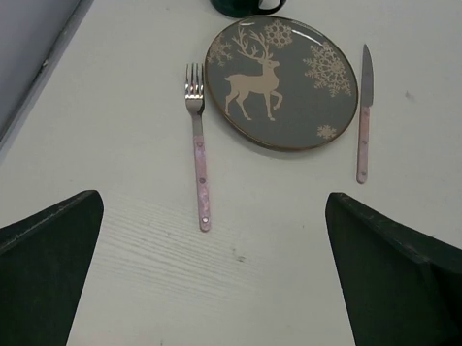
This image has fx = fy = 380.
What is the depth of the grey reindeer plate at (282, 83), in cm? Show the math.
True size ≈ 21.2 cm
Edge pixels: (227, 28), (336, 137)
Size in pixels = √((336 − 227)² + (137 − 28)²) = 154 px
Depth = focal length × true size ÷ size in pixels = 380 × 21.2 ÷ 154 = 52.3 cm
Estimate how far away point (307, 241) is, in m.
0.442
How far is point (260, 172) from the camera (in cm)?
46.8
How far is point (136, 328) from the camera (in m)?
0.375
